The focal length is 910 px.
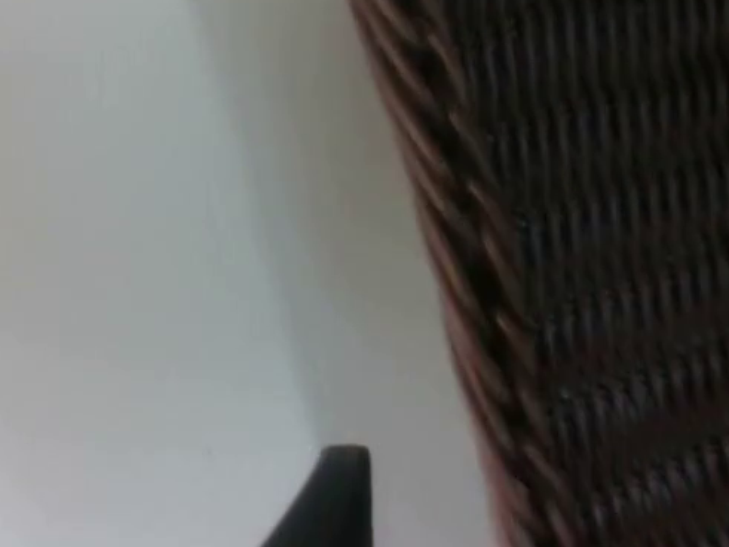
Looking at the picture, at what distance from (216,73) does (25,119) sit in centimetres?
4.3

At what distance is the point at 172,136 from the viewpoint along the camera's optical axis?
0.704 ft

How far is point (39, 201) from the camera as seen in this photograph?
20.8 centimetres

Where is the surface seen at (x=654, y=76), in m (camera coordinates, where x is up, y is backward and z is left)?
(0.051, -0.233, -0.075)

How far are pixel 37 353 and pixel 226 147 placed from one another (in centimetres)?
6.3

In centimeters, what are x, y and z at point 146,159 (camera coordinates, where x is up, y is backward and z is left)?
(2.6, -21.3, 5.0)

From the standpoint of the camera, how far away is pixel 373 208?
0.23 m

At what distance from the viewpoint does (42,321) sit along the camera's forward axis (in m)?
0.21

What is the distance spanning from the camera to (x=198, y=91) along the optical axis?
0.708 feet

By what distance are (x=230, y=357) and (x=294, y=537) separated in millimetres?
102

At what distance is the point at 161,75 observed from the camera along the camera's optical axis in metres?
0.21

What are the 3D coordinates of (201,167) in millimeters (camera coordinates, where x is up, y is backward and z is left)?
(25, -216, 38)

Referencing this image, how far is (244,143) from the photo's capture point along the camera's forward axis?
218 mm

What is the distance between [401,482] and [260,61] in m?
0.11

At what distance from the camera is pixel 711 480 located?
241mm

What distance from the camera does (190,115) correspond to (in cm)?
21.5

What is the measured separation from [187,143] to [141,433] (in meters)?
0.07
